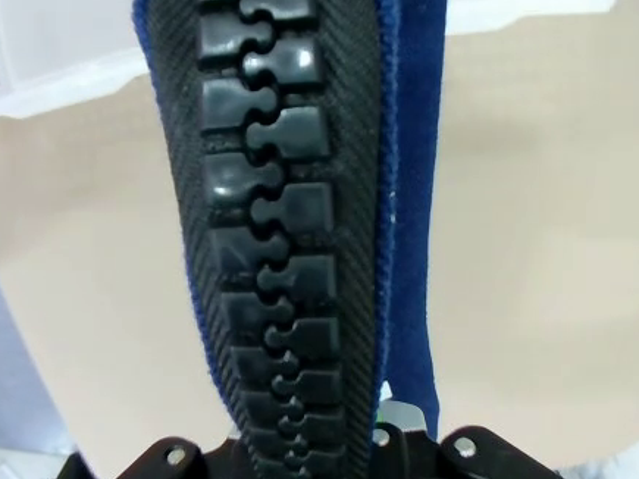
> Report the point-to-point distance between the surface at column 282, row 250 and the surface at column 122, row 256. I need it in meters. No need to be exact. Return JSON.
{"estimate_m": 0.39}
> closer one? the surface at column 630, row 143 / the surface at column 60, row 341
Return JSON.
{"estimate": "surface at column 630, row 143"}
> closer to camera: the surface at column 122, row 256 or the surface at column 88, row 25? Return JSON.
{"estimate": "surface at column 88, row 25"}
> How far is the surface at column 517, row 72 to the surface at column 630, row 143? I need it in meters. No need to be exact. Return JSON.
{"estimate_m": 0.10}
